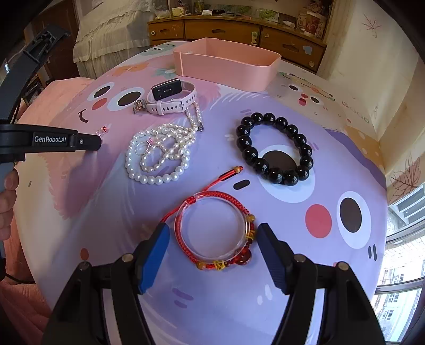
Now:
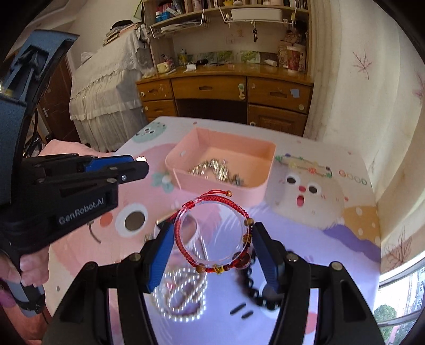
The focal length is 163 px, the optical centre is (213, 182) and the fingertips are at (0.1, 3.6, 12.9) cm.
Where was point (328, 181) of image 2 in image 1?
[331, 102]
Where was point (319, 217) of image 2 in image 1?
[322, 119]
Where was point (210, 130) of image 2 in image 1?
[219, 40]
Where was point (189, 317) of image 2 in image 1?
[164, 177]
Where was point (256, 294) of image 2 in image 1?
[255, 155]
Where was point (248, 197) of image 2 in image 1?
[249, 78]
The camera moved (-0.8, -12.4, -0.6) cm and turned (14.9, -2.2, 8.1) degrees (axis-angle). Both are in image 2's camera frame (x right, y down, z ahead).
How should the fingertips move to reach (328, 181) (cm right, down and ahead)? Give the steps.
In image 1: (331, 102)
Lens distortion: too large to triangulate
Estimated depth ~ 26.1 cm
Right of the camera ~ 22.7 cm
Down from the camera ~ -0.3 cm
From the fingertips = (right, down, depth) - fingertips = (22.7, -0.3, 26.1) - (0.1, 3.6, 12.9) = (22.6, -3.9, 13.2) cm
Is that point where the fingertips would close? no
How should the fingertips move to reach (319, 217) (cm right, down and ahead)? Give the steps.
In image 1: (322, 119)
Lens distortion: too large to triangulate
Estimated depth ~ 21.7 cm
Right of the camera ~ 17.1 cm
Down from the camera ~ 5.6 cm
From the fingertips = (right, down, depth) - fingertips = (17.1, 5.6, 21.7) - (0.1, 3.6, 12.9) = (17.0, 2.0, 8.8) cm
Is that point where the fingertips would close? no
